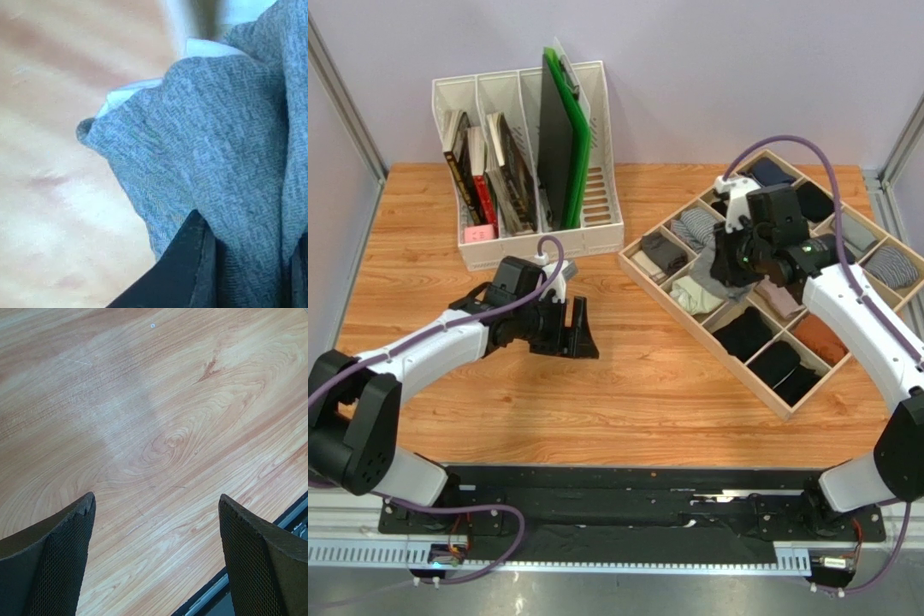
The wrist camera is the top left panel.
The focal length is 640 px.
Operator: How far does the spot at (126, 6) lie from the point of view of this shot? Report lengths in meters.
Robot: 0.328 m
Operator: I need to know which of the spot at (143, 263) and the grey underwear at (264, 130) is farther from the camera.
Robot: the spot at (143, 263)
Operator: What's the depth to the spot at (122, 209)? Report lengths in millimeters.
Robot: 340 mm
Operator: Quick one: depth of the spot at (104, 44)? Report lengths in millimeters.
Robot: 333 mm
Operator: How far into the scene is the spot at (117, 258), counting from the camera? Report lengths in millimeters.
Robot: 343 mm
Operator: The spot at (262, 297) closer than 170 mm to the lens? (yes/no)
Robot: yes
